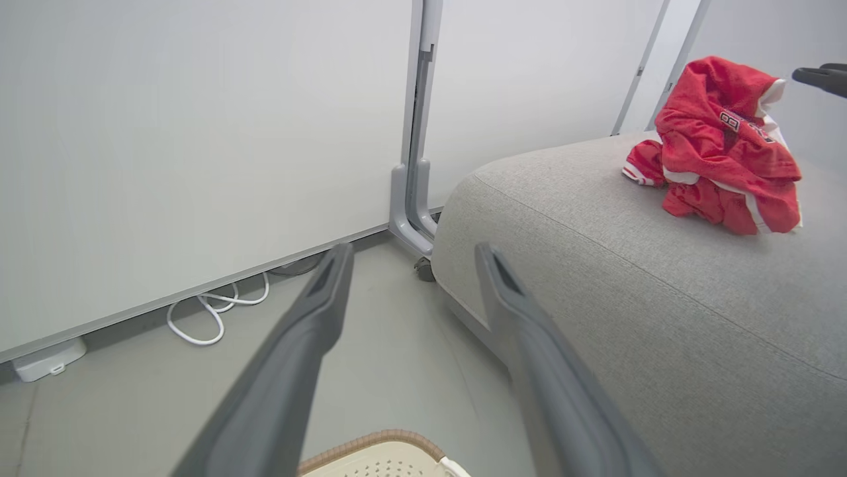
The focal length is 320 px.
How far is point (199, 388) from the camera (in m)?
0.527
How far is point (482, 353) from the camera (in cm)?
64.5
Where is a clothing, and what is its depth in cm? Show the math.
Position in the image: (722, 161)
Endpoints: (704, 218), (751, 68)
Apparent size = sqrt((751 - 704)**2 + (218 - 68)**2) = 157 px
True size ~ 17.8 cm
Distance from the camera = focal length * true size / apparent size = 320 * 17.8 / 157 = 36.3 cm
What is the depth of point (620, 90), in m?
1.280
